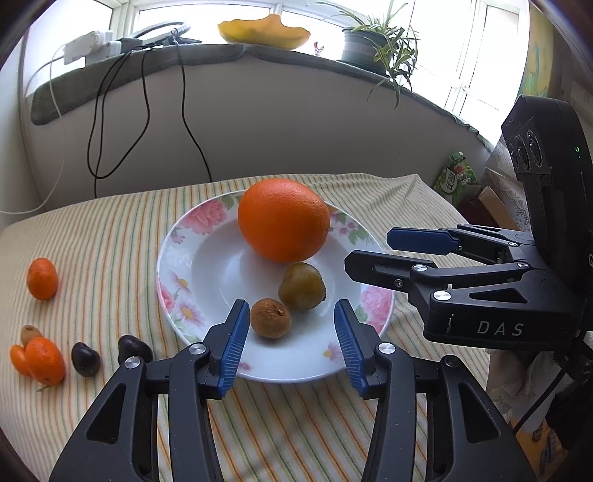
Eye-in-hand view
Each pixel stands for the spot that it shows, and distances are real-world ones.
Input: What distance is there between pixel [207, 114] and pixel [175, 161]?
Output: 10.4 centimeters.
Input: how far is pixel [402, 366] from pixel [370, 274] in real life
Output: 6.4 centimeters.
Input: does pixel [334, 223] sit closer to the lens than pixel [207, 114] does
Output: Yes.
Input: Pixel [175, 161] and pixel [370, 274]: which of them is farther from the lens?
Output: Pixel [175, 161].
Input: Is pixel [402, 366] located more distant from the camera compared to pixel [113, 240]?
Output: No.
Input: How far does pixel [121, 191] lie from the point of view of this shot?
Output: 33.4 centimeters.
